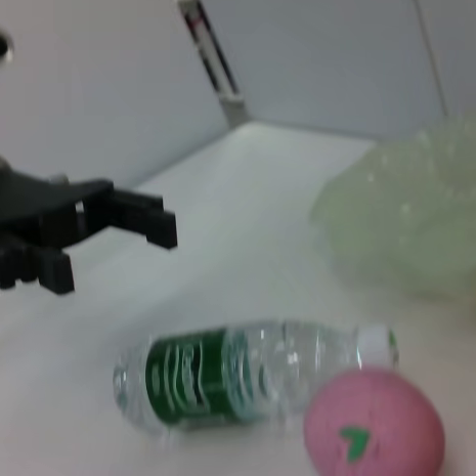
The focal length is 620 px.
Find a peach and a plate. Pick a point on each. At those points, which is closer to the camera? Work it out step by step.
Peach: at (374, 423), depth ≈ 29.4 cm
Plate: at (428, 215), depth ≈ 52.2 cm
Compare the depths: 29.4 < 52.2
Answer: peach
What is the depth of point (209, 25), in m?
0.90
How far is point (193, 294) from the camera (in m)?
0.57
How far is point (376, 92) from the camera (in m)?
0.67
